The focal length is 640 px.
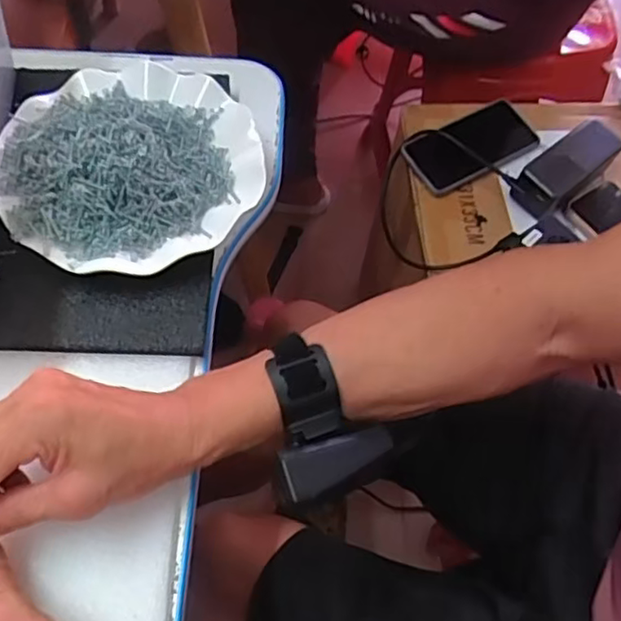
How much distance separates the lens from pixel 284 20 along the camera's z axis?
86.8 centimetres

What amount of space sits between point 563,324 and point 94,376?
0.968 feet

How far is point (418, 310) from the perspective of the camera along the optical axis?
1.224ft

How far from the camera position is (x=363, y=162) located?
1456 millimetres

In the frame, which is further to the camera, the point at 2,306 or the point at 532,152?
the point at 532,152

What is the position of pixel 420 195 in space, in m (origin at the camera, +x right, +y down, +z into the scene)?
(0.128, -0.134, 0.741)

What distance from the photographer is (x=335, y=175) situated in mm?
1506

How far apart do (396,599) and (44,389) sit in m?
0.328

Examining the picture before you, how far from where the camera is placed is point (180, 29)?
28.03 inches

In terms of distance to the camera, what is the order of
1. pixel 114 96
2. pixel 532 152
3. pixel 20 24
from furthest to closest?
pixel 20 24 > pixel 532 152 > pixel 114 96

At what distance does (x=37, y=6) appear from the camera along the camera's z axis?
4.205 ft

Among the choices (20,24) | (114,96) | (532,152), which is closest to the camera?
(114,96)

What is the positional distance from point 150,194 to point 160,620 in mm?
263

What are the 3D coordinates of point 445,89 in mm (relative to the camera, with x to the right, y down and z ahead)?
(197, -323, 928)

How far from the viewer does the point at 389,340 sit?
1.222ft

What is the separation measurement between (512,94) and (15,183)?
2.464 feet

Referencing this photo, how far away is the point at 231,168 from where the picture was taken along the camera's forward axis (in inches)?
18.02

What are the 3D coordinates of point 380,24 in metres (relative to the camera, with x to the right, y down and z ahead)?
(0.095, -0.383, 0.853)

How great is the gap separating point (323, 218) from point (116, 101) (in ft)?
2.784

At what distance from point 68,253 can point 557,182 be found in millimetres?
529

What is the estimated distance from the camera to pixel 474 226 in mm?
725

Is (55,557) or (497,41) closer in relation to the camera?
(55,557)

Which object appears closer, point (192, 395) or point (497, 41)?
point (192, 395)
